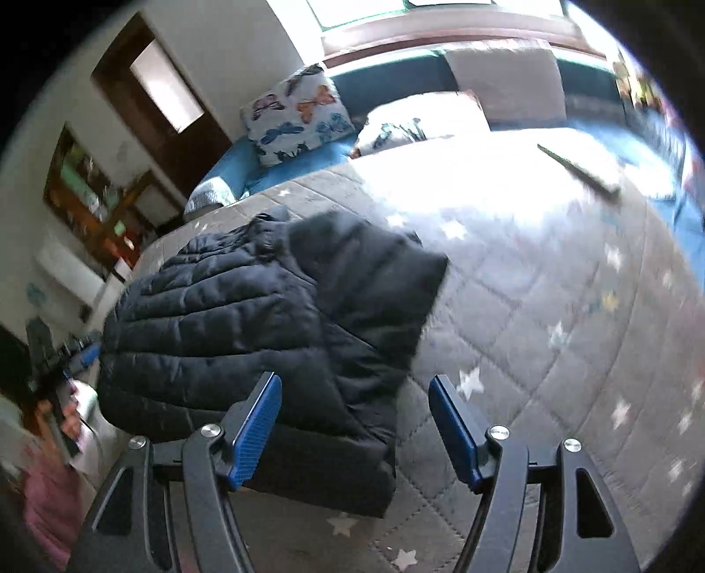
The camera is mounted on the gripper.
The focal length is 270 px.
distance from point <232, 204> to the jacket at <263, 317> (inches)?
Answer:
roughly 16.0 in
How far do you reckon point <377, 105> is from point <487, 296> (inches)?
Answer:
roughly 49.4 in
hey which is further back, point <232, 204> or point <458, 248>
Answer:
point <232, 204>
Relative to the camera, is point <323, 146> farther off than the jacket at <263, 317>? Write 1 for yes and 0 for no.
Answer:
1
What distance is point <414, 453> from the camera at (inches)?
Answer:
roughly 5.7 in
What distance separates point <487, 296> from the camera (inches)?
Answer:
roughly 7.1 in
